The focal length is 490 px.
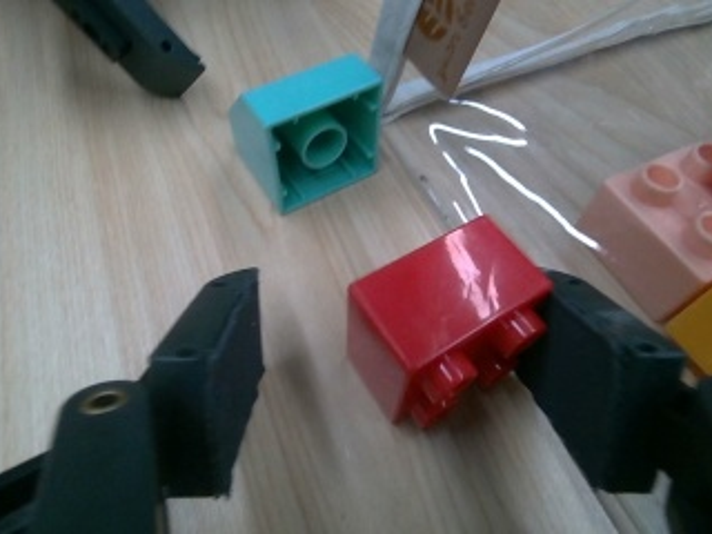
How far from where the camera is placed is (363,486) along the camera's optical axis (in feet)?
0.314

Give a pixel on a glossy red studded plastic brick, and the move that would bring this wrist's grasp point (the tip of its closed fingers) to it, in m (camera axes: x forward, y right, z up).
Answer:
[446,319], offset (-0.031, 0.008, -0.002)

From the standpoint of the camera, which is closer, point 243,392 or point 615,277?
point 243,392

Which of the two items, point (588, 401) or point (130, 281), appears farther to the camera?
point (130, 281)

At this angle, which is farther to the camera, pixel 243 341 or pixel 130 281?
pixel 130 281

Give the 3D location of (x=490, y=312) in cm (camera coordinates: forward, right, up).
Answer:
(8.2, 2.3, -0.8)

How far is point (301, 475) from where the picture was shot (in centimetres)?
9.7

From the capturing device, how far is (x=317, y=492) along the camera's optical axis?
0.311 feet

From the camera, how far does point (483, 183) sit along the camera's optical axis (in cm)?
13.8

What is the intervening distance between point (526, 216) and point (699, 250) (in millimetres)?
41

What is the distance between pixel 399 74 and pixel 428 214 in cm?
3.9

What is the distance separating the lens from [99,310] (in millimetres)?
115

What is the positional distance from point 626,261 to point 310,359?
3.09 inches

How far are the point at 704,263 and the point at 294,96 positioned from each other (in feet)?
0.309

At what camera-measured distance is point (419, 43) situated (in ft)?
0.396

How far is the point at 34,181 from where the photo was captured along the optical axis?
0.136 metres

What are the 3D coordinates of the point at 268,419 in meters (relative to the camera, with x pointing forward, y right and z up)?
(0.102, -0.019, -0.032)

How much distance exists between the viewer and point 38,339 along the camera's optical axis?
111 millimetres
